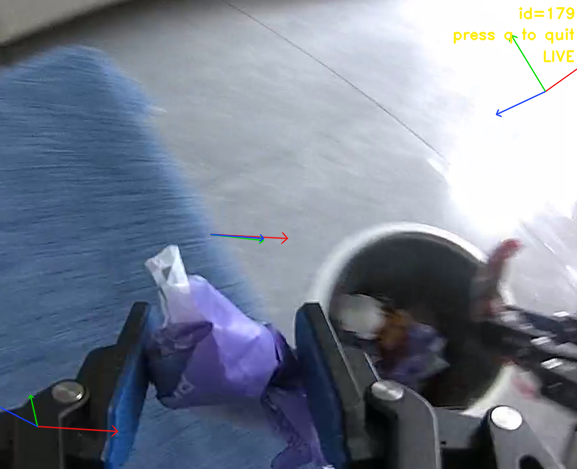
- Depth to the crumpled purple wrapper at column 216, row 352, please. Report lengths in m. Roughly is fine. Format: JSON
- {"answer_m": 0.09}
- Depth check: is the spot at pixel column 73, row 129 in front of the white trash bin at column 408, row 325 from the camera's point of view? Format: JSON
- {"answer": true}
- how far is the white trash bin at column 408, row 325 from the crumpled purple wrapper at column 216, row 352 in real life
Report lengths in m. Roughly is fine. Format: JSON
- {"answer_m": 0.47}
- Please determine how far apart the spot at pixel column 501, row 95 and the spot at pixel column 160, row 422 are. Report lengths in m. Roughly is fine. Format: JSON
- {"answer_m": 1.36}
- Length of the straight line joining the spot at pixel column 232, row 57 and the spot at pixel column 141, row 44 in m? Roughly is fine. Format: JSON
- {"answer_m": 0.32}
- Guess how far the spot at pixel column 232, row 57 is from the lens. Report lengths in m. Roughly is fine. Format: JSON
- {"answer_m": 1.14}
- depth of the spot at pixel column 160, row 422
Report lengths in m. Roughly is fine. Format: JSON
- {"answer_m": 0.16}
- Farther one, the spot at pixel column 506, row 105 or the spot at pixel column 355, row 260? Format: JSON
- {"answer": "spot at pixel column 506, row 105"}
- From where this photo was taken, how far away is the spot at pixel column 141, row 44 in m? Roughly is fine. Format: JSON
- {"answer_m": 1.17}
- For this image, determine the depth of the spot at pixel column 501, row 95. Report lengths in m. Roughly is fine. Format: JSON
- {"answer_m": 1.17}
